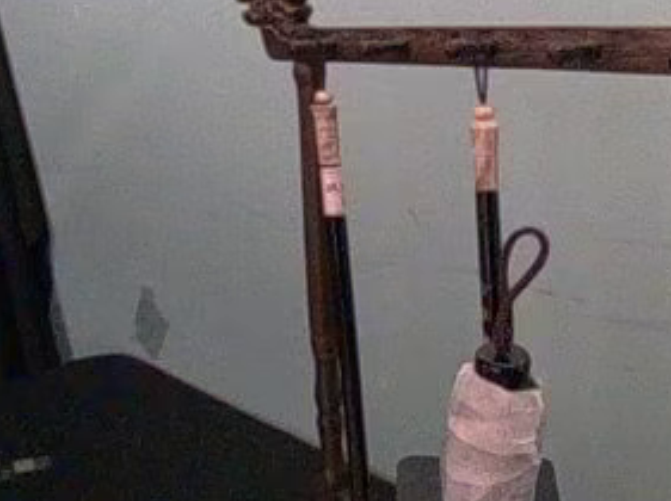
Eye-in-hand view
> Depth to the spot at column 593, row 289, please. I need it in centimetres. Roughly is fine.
It's roughly 50 cm from the lens.
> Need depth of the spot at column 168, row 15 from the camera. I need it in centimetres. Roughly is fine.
The camera is 75 cm from the spot at column 168, row 15.
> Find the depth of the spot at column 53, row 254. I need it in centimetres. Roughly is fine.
Depth: 105 cm.
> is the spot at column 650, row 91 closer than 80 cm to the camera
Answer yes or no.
Yes
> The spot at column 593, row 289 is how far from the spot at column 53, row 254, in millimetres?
About 704 mm, straight-line.
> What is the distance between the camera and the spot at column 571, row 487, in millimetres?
Roughly 556 mm.
